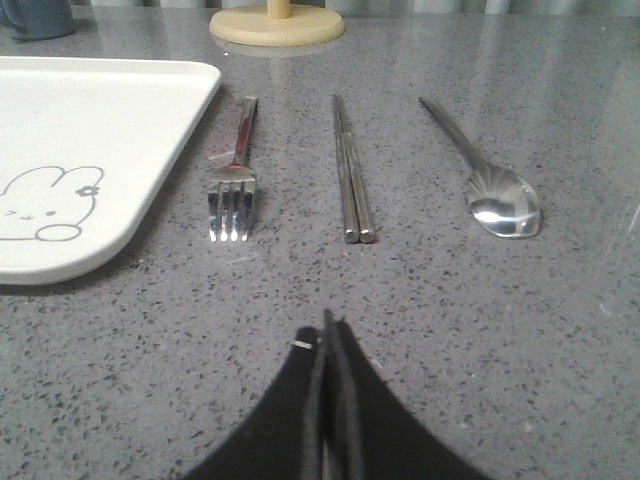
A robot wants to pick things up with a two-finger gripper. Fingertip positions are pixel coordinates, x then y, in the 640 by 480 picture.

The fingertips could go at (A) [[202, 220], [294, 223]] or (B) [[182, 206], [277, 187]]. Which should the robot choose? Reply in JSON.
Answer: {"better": "B", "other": "slips"}

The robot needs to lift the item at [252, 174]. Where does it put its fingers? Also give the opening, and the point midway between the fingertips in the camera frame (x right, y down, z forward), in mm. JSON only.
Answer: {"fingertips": [[189, 198], [276, 198]], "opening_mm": 45, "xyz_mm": [-43, -16, 256]}

